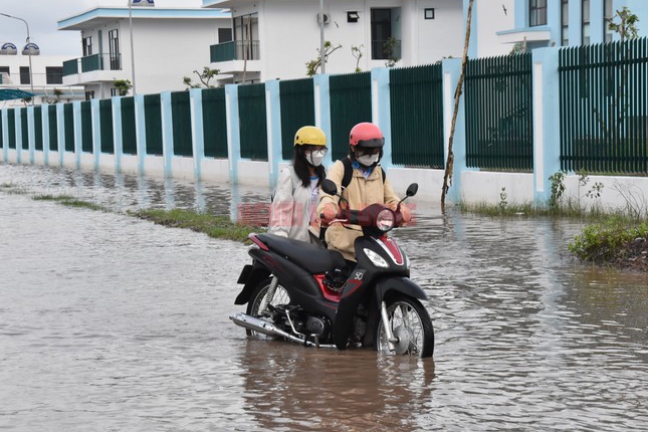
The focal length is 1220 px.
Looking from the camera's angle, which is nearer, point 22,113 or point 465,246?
point 465,246

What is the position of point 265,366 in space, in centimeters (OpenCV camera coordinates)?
(-37, 94, 762)

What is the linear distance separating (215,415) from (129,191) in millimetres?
21677

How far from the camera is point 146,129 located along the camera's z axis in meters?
37.2

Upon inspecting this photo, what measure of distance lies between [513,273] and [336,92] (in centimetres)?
1344

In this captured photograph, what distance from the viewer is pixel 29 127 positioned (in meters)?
51.3

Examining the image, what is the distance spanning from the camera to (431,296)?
33.3ft

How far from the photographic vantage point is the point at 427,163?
20.7 meters

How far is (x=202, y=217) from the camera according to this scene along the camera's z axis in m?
18.1

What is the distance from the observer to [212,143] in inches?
1247

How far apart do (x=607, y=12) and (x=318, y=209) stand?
2907 cm

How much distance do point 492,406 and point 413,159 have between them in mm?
15065

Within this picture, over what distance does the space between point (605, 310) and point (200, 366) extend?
10.8 feet

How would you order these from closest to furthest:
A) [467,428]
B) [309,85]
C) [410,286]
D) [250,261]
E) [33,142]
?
[467,428]
[410,286]
[250,261]
[309,85]
[33,142]

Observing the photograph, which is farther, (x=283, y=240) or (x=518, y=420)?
(x=283, y=240)

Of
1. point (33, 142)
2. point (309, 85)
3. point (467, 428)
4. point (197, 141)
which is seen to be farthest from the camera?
point (33, 142)

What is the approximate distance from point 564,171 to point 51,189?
15970 millimetres

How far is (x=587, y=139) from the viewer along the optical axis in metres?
16.6

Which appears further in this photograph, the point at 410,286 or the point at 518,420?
the point at 410,286

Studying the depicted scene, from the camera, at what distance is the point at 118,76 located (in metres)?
68.7

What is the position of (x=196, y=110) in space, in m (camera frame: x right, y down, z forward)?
(-3.42, -2.84, 32.63)

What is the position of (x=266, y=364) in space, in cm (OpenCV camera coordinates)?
(-36, 94, 768)

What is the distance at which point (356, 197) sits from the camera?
7996 mm
